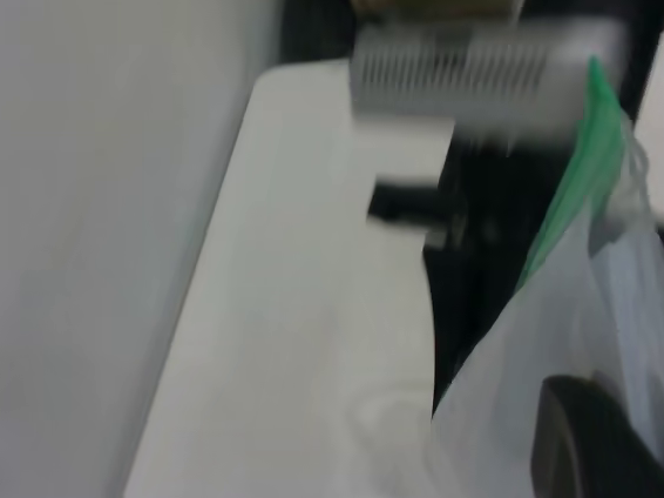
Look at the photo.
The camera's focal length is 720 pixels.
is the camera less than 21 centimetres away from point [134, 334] nope
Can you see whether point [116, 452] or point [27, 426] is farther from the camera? point [116, 452]
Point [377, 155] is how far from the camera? 64.0 centimetres
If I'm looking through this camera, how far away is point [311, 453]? 43.9 centimetres
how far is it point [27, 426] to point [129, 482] 7.9 centimetres
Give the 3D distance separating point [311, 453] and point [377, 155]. 29.4 centimetres
